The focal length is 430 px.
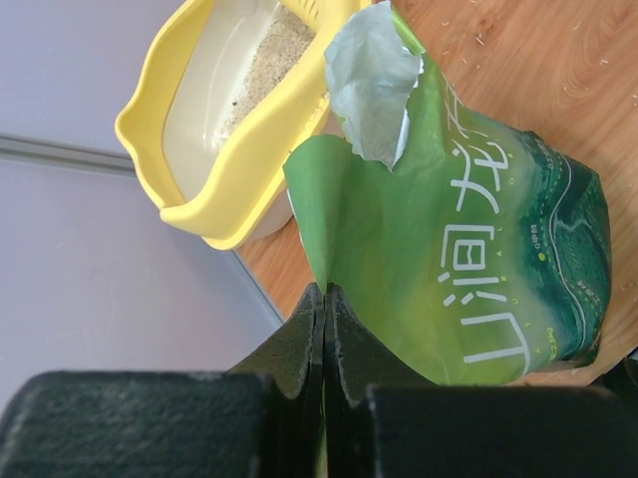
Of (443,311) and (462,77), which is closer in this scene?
(443,311)

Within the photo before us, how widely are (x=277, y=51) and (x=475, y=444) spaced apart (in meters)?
0.625

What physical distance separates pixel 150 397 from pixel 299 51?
569 mm

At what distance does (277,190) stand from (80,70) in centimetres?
42.1

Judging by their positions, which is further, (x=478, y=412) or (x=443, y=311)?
(x=443, y=311)

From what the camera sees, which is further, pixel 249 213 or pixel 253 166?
pixel 249 213

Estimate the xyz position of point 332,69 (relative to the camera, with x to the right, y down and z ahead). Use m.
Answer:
(0.006, -0.081, 0.205)

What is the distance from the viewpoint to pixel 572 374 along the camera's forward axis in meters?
0.347

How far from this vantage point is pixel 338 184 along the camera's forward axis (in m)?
0.150

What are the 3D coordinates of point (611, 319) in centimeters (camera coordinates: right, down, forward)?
(23.0, 6.3, 33.0)

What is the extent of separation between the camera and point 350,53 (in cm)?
20.2

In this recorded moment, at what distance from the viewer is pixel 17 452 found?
1.19 inches

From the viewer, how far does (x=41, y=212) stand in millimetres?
601

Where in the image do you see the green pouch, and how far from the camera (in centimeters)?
[457,259], 19.3 centimeters

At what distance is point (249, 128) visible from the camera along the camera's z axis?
0.425 metres

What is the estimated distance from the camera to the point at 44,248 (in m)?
0.553

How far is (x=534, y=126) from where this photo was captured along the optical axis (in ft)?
1.229

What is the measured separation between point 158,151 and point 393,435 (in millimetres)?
652
